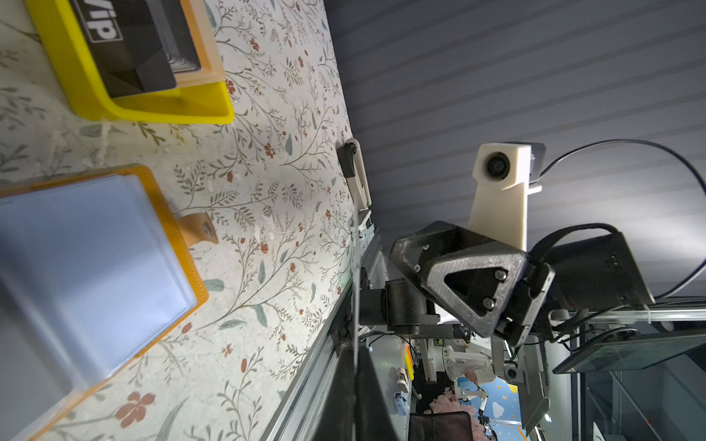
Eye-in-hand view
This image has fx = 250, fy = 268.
* **the spot at 324,35 z-depth:** 55 cm.
* **closer one (the spot at 316,200, the spot at 358,54):** The spot at 316,200.
* **distance the spot at 316,200 to the spot at 176,264:** 25 cm.
